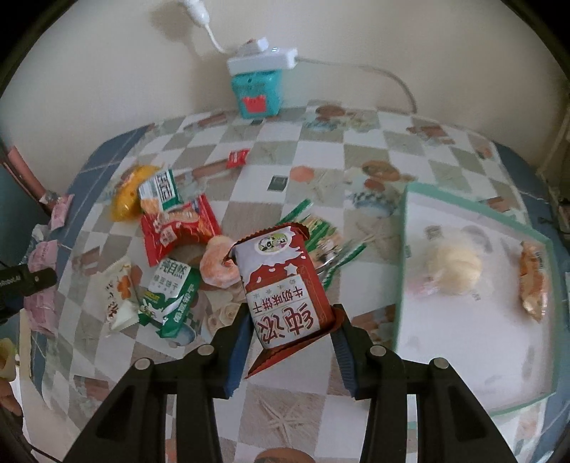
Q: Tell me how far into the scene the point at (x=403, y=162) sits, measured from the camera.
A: 0.258m
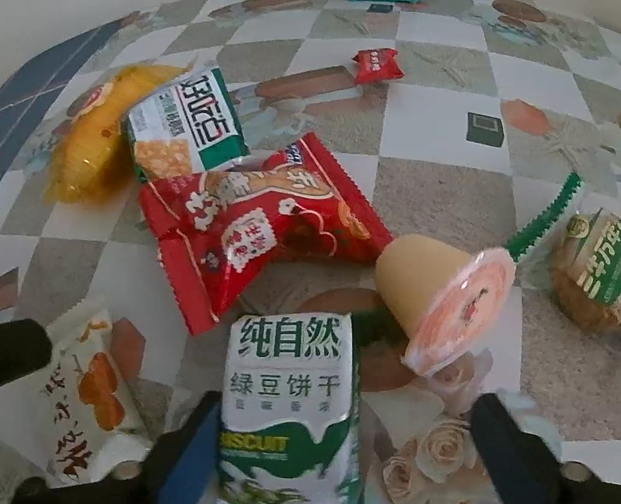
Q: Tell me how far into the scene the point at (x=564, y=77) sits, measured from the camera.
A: 0.196m
